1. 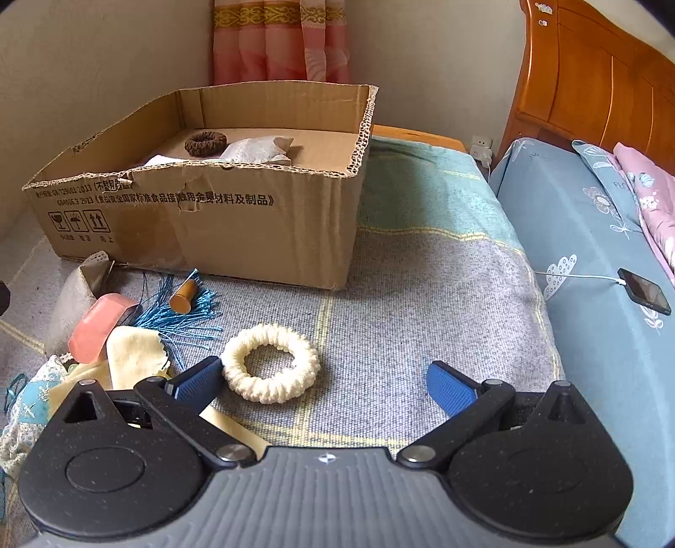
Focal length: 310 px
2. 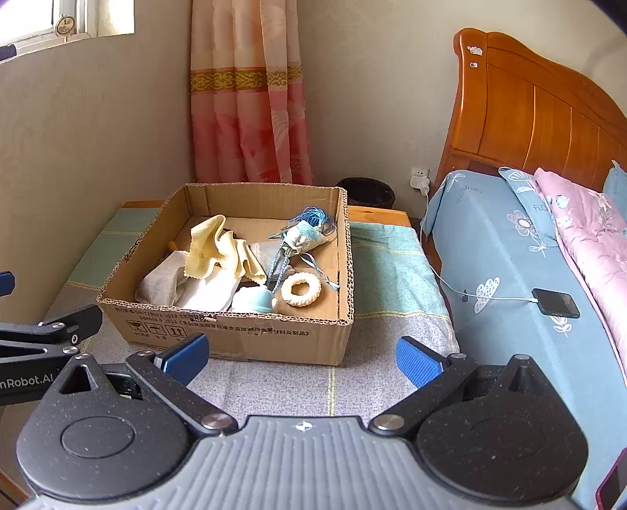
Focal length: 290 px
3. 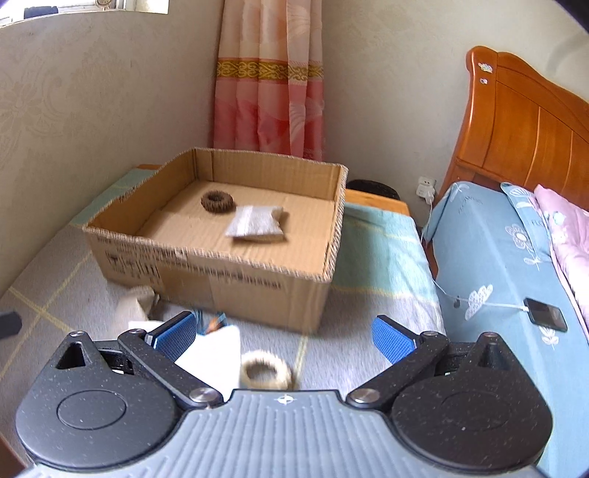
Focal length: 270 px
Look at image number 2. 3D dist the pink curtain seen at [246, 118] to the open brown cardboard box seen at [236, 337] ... 69.4 centimeters
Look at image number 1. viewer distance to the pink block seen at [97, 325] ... 13.6 centimeters
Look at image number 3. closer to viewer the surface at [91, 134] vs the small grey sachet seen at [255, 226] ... The small grey sachet seen at [255, 226]
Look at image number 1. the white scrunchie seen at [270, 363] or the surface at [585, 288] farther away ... The surface at [585, 288]
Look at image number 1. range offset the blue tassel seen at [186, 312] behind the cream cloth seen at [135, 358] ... 3.0 centimeters
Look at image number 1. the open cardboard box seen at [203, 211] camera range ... 14.5 centimeters
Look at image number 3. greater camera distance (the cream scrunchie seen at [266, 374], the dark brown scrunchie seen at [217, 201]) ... The dark brown scrunchie
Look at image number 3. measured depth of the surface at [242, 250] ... 30.7 centimeters
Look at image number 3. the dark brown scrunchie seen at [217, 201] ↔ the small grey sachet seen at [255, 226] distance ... 10.0 centimeters
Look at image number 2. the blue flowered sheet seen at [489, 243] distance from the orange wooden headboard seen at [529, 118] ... 67.3 centimeters
